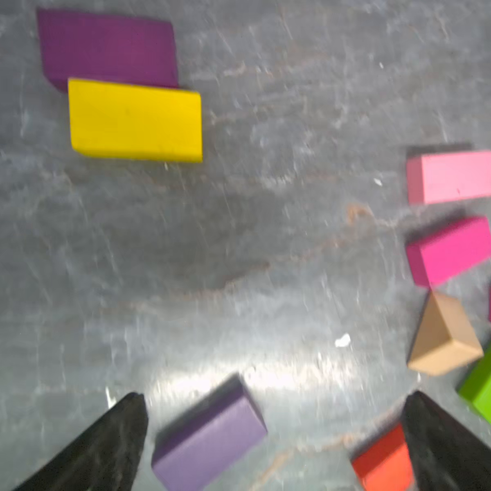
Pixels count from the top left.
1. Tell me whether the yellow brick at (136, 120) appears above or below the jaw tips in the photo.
Above.
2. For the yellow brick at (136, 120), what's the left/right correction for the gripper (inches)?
2.6 inches left.
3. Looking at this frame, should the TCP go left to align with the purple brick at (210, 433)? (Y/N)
Y.
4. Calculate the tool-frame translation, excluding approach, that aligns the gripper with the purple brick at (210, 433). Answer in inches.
1.4 inches left, 2.8 inches down.
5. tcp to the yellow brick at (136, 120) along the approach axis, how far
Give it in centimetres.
Approx. 8.6 centimetres.
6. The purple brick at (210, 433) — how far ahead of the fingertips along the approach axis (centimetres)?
Approx. 3.3 centimetres.
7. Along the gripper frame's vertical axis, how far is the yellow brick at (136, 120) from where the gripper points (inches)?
3.1 inches up.
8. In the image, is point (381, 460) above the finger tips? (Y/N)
N.
